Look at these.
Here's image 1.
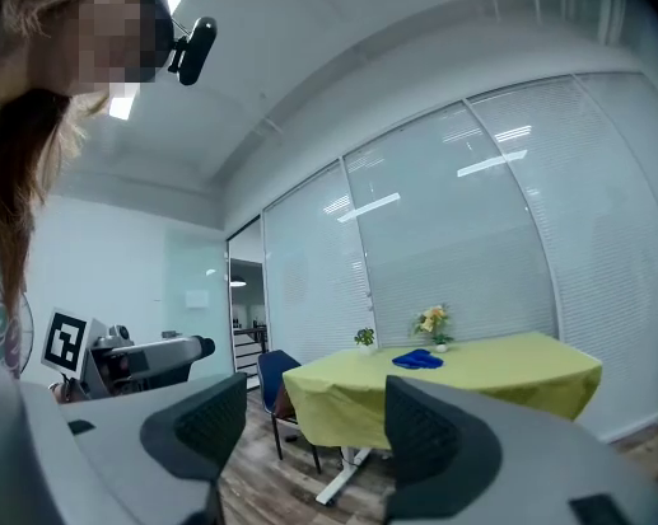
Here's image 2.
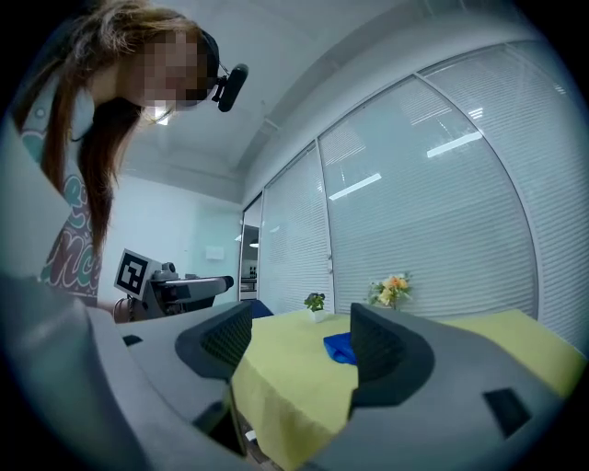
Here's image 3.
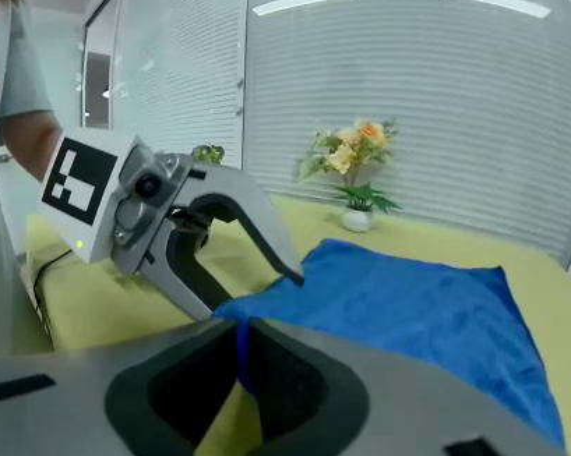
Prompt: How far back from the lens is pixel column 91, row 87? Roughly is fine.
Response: 1.3 m

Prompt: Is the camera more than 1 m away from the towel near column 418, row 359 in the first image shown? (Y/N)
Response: N

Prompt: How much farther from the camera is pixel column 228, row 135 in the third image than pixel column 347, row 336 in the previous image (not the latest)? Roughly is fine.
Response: 0.3 m

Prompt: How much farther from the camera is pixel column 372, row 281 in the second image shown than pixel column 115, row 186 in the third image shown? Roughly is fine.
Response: 0.6 m

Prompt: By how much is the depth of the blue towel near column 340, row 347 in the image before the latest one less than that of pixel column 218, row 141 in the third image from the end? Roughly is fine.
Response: 1.8 m

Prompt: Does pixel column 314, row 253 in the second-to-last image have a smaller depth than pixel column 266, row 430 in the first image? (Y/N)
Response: Y

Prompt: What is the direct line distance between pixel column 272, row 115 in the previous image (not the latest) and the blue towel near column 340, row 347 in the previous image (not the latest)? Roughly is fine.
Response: 2.8 m

